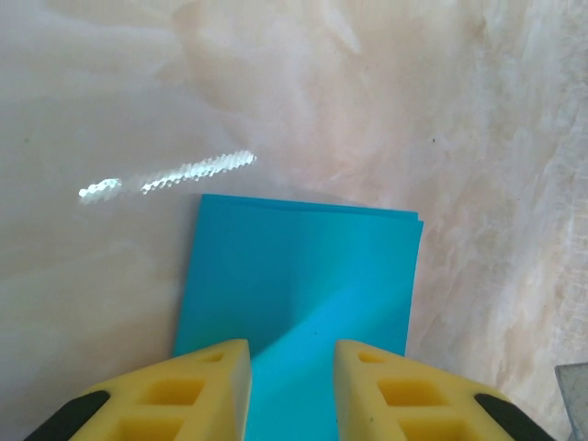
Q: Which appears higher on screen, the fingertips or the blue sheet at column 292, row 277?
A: the blue sheet at column 292, row 277
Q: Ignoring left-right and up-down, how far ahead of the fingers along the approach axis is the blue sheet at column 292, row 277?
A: 1.6 centimeters
